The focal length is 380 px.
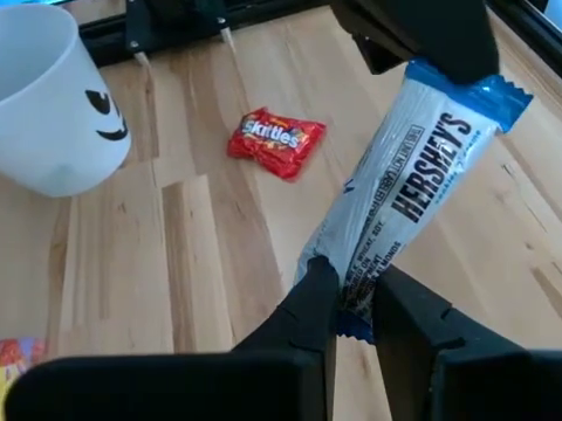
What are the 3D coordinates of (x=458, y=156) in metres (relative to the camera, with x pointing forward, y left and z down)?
(0.092, -0.045, -0.014)

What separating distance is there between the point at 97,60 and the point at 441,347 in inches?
21.32

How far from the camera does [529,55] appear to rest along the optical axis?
37.0 centimetres

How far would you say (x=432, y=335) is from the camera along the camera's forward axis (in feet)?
0.201

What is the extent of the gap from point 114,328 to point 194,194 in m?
0.127

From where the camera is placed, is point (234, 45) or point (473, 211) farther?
point (234, 45)

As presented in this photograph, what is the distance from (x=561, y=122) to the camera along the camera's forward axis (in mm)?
319

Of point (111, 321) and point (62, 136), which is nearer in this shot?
point (111, 321)

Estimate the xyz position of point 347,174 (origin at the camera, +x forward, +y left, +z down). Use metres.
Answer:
(0.337, -0.060, -0.032)

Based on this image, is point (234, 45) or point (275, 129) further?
point (234, 45)

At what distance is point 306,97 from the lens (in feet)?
1.310

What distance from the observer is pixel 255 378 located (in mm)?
35

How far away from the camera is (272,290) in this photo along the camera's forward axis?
29.3 centimetres

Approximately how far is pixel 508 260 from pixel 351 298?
0.743 ft

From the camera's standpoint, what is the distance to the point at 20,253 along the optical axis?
36.2cm

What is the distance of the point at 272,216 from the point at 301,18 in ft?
0.958

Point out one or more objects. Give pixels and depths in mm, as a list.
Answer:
- red packet [276, 140]: 357 mm
- bar [410, 187]: 94 mm

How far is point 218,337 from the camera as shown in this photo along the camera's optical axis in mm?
283
